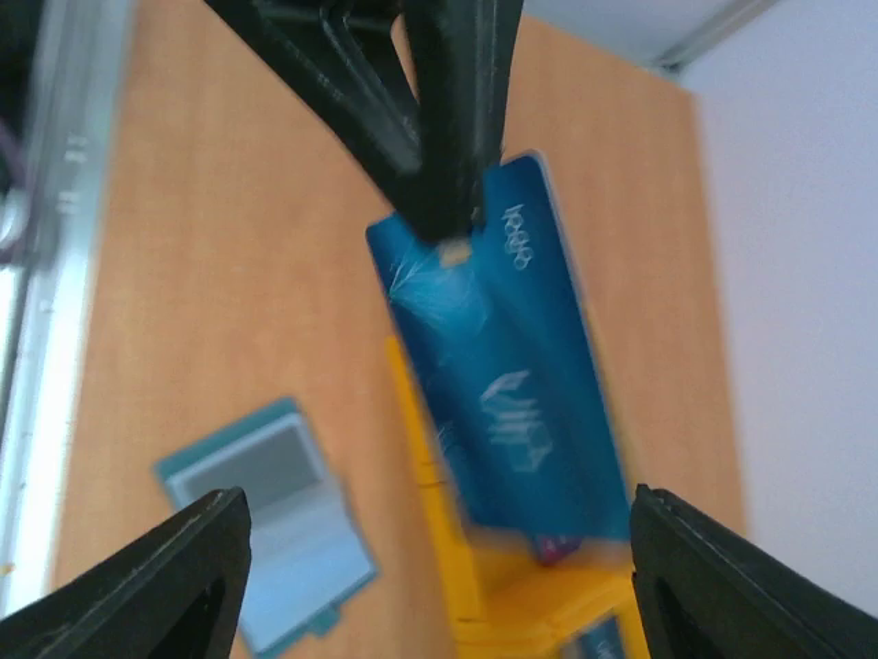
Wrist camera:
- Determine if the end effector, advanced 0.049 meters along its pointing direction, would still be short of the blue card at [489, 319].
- no
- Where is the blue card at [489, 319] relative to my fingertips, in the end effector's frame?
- Shift 11 millimeters to the right, 21 millimeters up and 37 millimeters forward.
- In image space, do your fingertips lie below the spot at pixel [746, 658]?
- No.
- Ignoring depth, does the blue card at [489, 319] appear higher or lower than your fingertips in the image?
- The blue card at [489, 319] is higher in the image.
